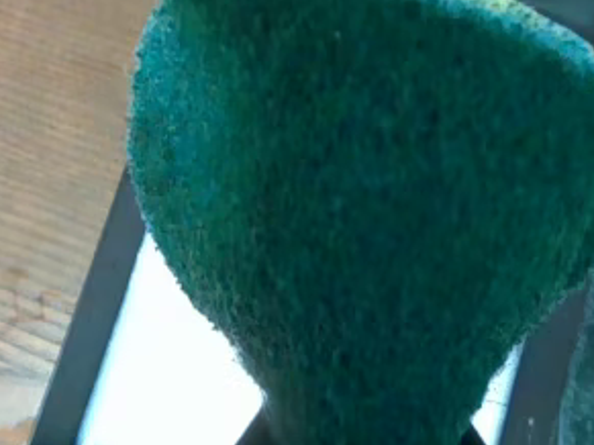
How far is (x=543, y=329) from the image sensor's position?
278 mm

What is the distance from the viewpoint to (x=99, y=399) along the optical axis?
29.1 centimetres

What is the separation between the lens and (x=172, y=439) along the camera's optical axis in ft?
0.96

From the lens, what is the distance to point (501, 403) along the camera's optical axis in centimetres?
28.7

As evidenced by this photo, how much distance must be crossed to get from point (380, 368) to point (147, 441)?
0.25 meters

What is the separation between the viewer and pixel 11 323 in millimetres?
298

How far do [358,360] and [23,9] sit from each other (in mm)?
292

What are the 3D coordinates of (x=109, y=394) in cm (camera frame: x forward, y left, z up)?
(29.2, 7.7, -7.1)

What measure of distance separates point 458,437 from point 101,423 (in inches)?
9.85

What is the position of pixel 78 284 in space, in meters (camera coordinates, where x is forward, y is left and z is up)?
(0.298, 0.093, -0.026)

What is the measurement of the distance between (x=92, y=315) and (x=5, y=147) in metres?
0.09

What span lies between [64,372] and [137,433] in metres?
0.05

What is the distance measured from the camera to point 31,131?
301mm

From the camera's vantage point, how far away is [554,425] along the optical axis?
10.59 inches

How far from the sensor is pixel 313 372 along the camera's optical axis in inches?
2.61

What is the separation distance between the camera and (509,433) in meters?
0.28

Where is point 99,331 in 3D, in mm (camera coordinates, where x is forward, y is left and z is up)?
(280, 79, -43)
